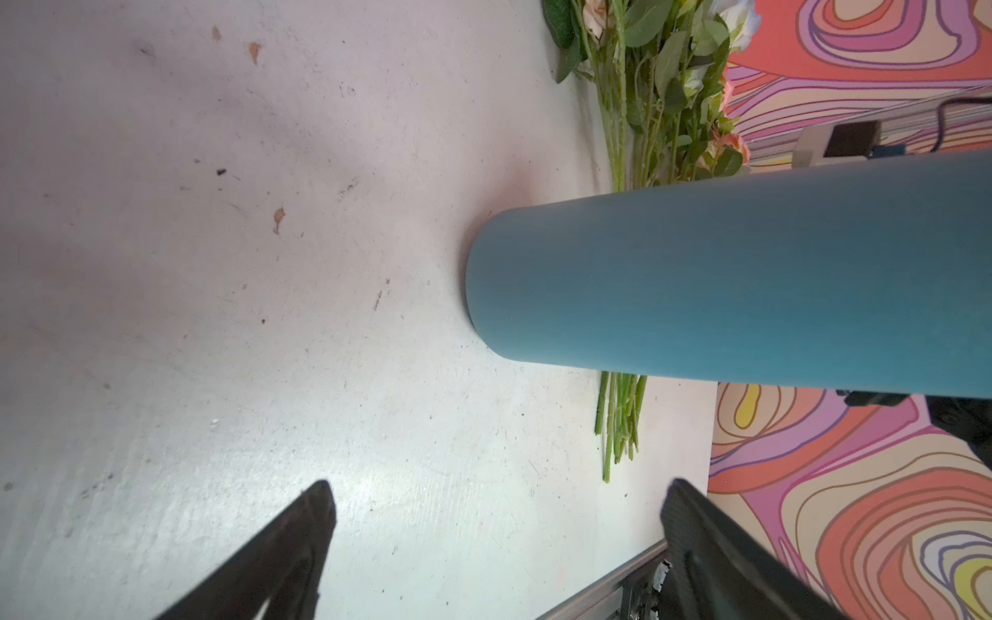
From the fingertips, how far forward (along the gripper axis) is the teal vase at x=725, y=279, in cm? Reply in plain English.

Ignoring sideways offset, the teal vase at x=725, y=279 is ahead of the fingertips along the gripper's pointing direction by 5.3 cm.

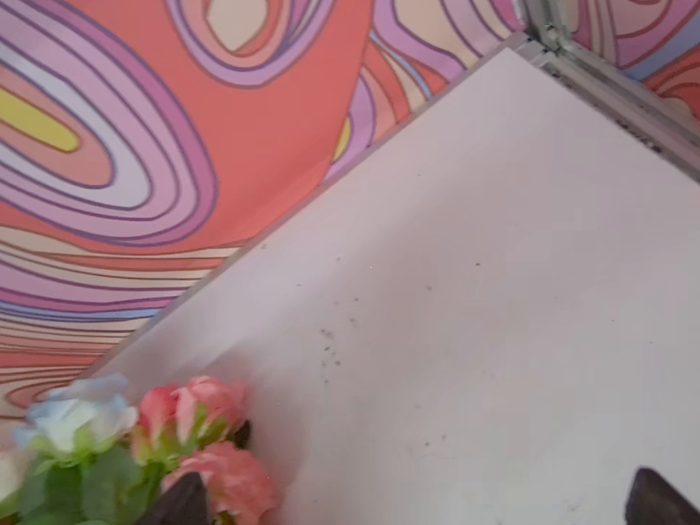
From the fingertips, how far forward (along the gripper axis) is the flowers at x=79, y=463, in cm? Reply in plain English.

Ignoring sideways offset, the flowers at x=79, y=463 is ahead of the fingertips along the gripper's pointing direction by 19.9 cm.

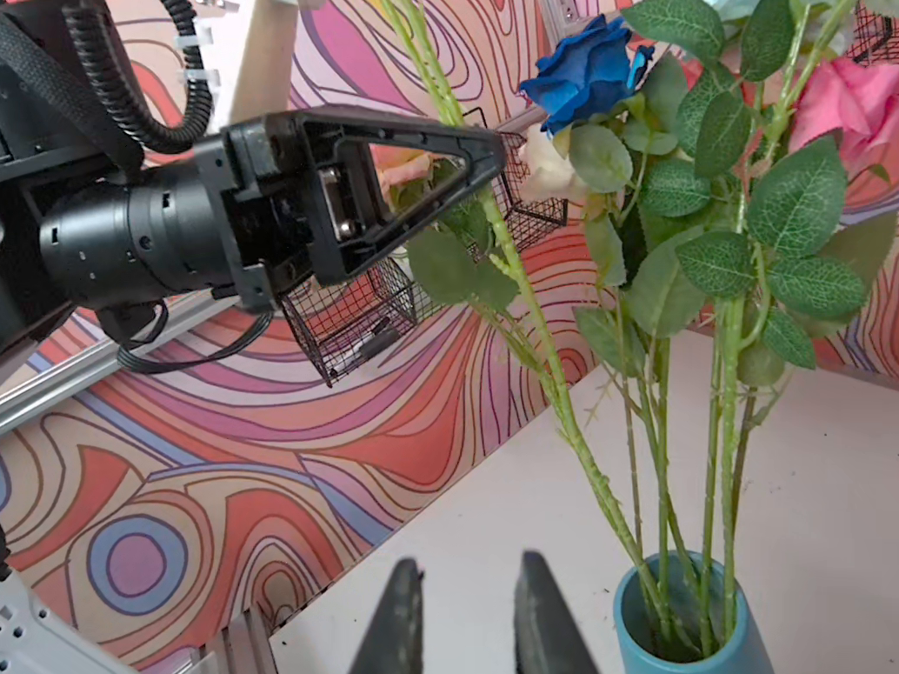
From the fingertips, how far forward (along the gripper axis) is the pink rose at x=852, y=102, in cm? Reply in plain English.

Ignoring sideways offset, the pink rose at x=852, y=102 is ahead of the fingertips along the gripper's pointing direction by 19.5 cm.

